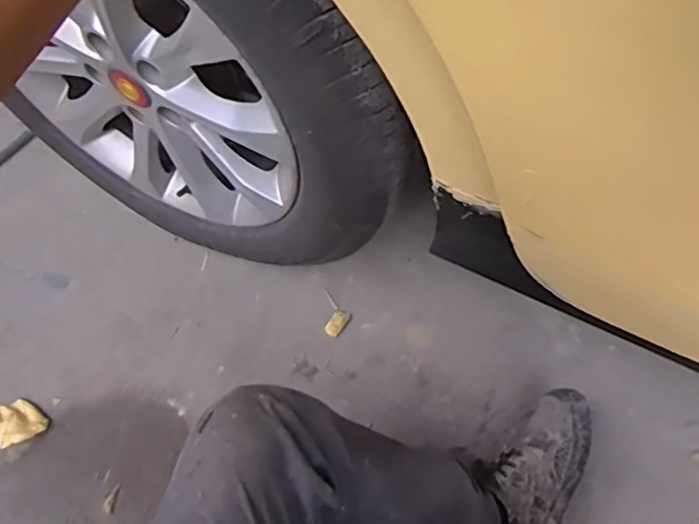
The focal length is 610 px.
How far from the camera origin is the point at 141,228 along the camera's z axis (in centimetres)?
96.0

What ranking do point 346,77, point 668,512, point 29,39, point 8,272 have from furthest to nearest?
point 8,272 → point 668,512 → point 346,77 → point 29,39

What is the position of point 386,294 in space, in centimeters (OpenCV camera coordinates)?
(5.6, 5.0, 94.6)

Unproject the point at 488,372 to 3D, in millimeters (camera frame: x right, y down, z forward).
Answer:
(200, 160, 896)

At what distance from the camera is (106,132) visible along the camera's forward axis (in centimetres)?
84.6

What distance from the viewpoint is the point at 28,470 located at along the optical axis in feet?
2.626

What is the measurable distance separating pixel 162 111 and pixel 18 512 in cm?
55.3

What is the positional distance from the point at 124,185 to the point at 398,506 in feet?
1.965

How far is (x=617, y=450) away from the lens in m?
0.869

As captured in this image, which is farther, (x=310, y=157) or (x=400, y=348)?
(x=400, y=348)

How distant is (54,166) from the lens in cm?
99.7

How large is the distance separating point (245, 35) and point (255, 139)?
14.2 cm

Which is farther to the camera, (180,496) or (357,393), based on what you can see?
(357,393)

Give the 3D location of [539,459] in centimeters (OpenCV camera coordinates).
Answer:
(22.9, 23.8, 75.2)

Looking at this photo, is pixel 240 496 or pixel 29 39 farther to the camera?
pixel 240 496

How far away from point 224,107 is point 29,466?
0.555 metres

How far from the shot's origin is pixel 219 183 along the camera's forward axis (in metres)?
0.810

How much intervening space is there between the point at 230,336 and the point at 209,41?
0.474m

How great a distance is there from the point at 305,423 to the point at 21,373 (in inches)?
20.90

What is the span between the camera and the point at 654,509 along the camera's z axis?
0.831 m

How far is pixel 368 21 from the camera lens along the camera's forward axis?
410 millimetres

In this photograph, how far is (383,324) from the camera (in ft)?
3.023

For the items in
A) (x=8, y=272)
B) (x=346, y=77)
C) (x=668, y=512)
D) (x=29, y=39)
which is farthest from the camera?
(x=8, y=272)
